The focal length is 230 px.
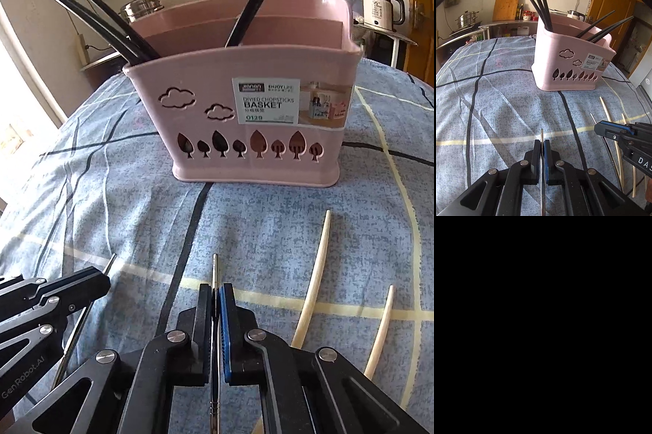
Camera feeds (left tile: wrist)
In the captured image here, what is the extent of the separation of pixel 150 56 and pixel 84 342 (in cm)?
21.7

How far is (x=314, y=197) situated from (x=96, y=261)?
7.15 inches

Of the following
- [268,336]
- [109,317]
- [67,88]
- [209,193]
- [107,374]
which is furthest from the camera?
[67,88]

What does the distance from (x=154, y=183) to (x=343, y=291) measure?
0.17 meters

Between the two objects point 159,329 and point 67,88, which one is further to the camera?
point 67,88

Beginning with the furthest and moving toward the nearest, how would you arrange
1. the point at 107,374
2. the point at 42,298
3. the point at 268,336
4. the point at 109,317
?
the point at 109,317 → the point at 42,298 → the point at 268,336 → the point at 107,374

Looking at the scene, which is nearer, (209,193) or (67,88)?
(209,193)

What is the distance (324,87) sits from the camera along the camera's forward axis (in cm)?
10.3

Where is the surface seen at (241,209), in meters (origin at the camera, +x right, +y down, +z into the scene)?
(0.018, -0.005, 0.167)

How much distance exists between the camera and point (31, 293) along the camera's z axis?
0.363 ft

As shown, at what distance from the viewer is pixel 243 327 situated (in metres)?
0.09

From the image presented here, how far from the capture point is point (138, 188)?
199mm

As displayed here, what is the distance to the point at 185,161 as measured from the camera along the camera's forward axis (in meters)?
0.18

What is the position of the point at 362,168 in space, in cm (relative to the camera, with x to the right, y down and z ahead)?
(12.6, -4.4, 16.7)

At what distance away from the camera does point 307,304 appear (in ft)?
0.39

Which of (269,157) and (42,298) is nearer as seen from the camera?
(42,298)

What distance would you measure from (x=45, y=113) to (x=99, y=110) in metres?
1.12

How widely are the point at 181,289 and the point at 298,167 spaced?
0.12m

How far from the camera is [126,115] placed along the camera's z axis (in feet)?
0.95

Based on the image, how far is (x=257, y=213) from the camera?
163 mm

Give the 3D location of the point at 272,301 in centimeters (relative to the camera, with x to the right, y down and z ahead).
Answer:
(3.3, 5.1, 12.8)

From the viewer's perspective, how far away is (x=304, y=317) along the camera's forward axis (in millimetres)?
116

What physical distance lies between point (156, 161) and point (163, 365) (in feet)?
0.65
